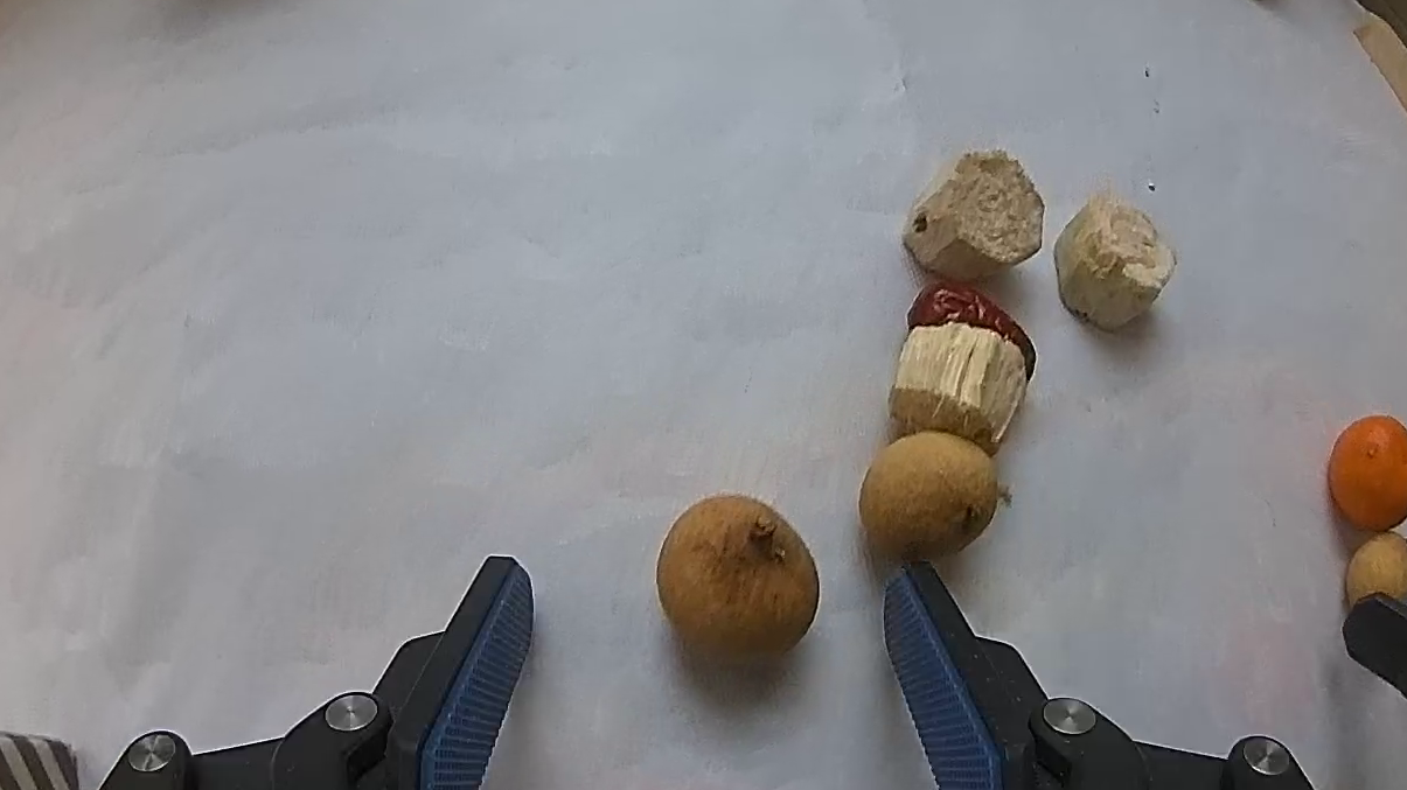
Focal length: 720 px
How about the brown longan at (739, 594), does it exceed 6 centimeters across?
No.
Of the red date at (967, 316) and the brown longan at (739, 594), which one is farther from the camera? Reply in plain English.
Of the brown longan at (739, 594) and the red date at (967, 316), the one farther from the camera is the red date.
